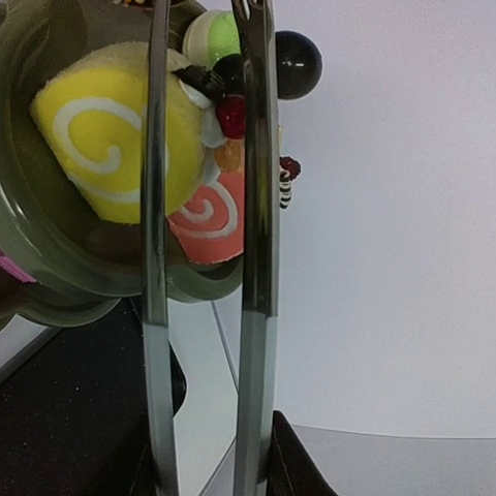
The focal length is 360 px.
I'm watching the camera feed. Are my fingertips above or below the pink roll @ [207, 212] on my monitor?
below
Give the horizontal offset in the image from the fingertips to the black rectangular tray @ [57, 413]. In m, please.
left: 0.183
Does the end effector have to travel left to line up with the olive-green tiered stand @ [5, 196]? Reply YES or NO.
YES
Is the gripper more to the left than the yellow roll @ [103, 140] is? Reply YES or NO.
NO
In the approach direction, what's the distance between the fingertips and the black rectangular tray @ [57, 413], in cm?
17.8
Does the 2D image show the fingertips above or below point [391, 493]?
above
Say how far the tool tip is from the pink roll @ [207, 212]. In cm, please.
8.8
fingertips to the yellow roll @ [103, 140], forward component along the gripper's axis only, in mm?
40
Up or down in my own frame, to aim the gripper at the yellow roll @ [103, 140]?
up
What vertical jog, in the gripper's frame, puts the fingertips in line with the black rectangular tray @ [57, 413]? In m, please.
down: 0.246
